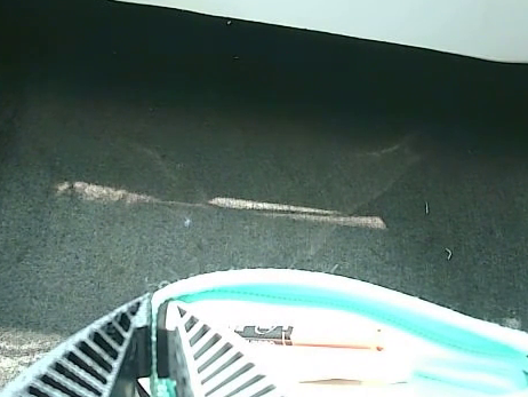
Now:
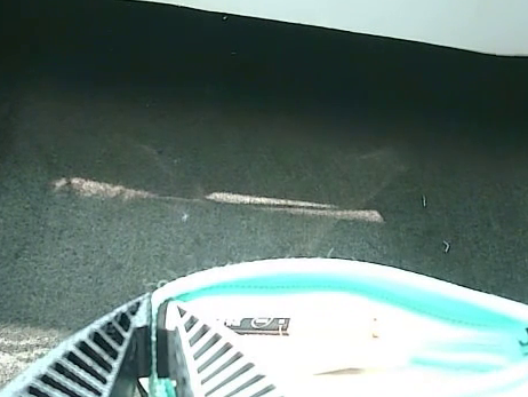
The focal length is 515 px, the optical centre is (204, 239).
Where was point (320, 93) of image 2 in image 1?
[324, 98]
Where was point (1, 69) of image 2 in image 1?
[5, 71]
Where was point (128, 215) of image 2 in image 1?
[130, 220]
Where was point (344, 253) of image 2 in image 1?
[346, 260]
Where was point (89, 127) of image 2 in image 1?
[92, 131]
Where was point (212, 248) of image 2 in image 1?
[214, 254]
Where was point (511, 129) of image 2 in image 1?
[514, 137]
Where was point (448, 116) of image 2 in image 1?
[451, 122]
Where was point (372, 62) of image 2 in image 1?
[375, 68]
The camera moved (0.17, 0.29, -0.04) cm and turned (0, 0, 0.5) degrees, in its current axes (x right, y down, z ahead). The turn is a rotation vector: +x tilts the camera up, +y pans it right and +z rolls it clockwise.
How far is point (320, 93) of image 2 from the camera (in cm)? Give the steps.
Same point in image 1: (324, 98)
Lens distortion: small
With the camera's turn undone = (324, 98) rotated by (0, 0, -0.5) degrees = (323, 97)
Disparity in y = 97 - 93 = 4 px, too small to triangulate
Depth ~ 34.7 cm
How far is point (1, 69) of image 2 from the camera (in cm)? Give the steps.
Same point in image 1: (5, 71)
Lens distortion: small
With the camera's turn undone = (5, 71) rotated by (0, 0, -0.5) degrees = (4, 73)
Disparity in y = 73 - 69 = 4 px, too small to triangulate
Depth ~ 34.4 cm
